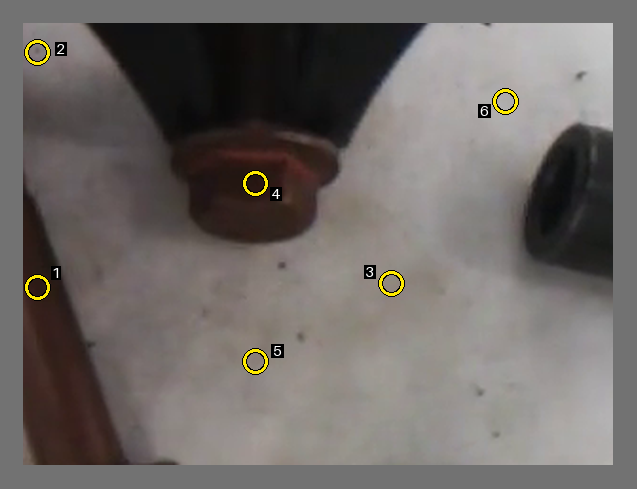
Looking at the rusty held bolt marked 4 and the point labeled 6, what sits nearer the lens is the rusty held bolt marked 4.
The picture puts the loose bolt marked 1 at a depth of 11 centimetres.
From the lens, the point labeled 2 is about 13 centimetres away.
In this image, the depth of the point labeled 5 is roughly 12 centimetres.
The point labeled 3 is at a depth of 13 centimetres.
